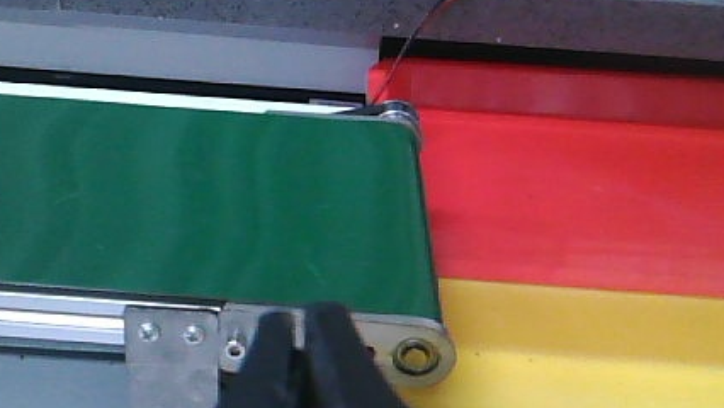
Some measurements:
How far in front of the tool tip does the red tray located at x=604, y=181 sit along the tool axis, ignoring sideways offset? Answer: 37.5 cm in the pointing direction.
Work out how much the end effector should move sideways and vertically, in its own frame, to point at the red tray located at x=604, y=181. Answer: The gripper should go 18.2 cm right and 12.9 cm down.
